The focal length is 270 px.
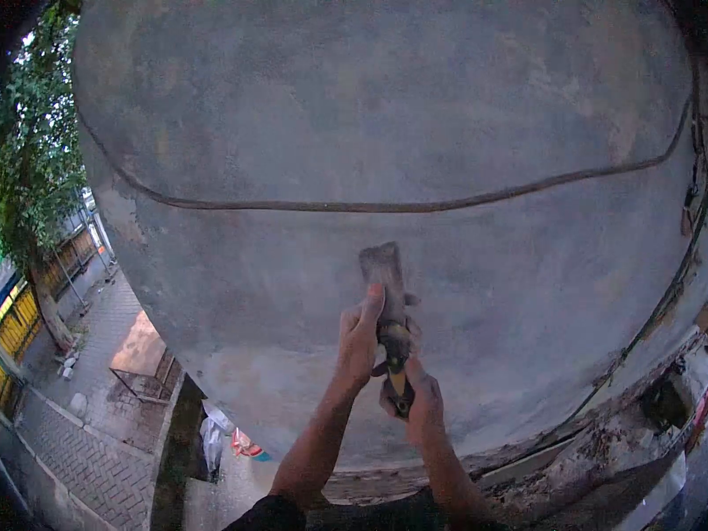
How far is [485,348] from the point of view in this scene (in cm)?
44.0

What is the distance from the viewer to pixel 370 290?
0.29m

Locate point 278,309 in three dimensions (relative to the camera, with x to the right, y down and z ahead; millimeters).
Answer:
(-103, 60, 360)

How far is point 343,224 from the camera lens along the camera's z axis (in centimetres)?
29.2

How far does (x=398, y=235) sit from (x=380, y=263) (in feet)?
0.13

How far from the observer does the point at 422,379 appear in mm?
258

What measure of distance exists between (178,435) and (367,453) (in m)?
2.09

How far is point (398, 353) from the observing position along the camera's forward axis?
27.5 centimetres

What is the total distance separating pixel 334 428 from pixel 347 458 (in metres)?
0.80

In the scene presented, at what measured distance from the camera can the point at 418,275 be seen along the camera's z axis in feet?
1.12

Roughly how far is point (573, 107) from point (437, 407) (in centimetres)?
39.0

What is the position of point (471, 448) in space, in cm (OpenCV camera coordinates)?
(48.0, 76.3, 86.2)

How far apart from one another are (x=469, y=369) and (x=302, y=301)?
35.6 cm

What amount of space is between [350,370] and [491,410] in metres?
0.64

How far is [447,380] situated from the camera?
1.568 ft

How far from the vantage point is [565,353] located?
504mm

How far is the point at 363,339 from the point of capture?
28.0cm

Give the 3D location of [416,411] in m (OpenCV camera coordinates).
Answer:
(0.066, 0.158, 0.260)
